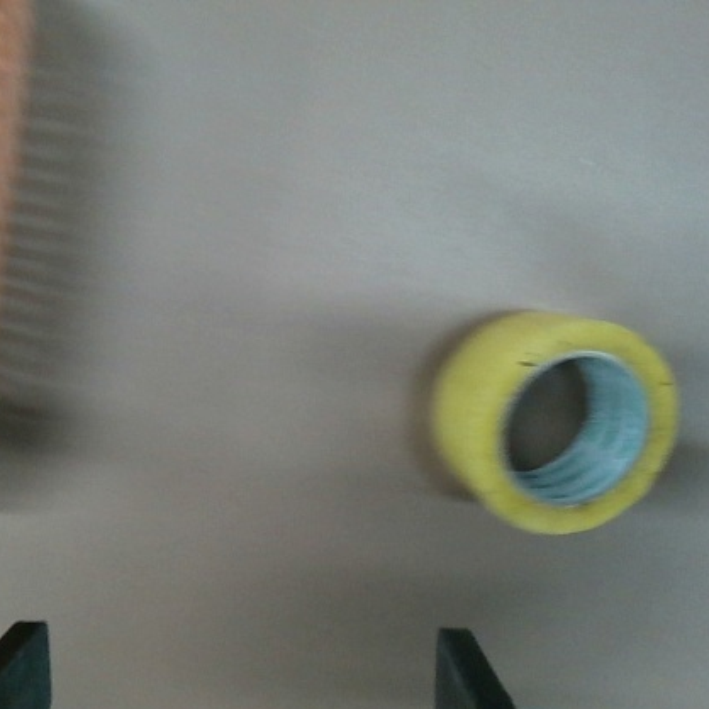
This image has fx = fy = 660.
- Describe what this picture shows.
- A yellow roll of tape rests on a plain greyish surface, with part of an orange object at the left edge and two dark gripper fingertips at the bottom.
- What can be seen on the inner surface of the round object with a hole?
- It has faint, blurry printed markings on a pale blue-green surface.
- Tell me how to nudge the arm so it's aiming right at the tape at column 555, row 423. Use a full sentence.
- The in-plane displacement between the gripper axis and the tape at column 555, row 423 amounts to 0.159 m right and 0.040 m up.
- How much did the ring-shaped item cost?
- Can't tell from the photo.
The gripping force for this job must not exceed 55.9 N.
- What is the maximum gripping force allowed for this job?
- The maximum gripping force allowed is 55.9 N.
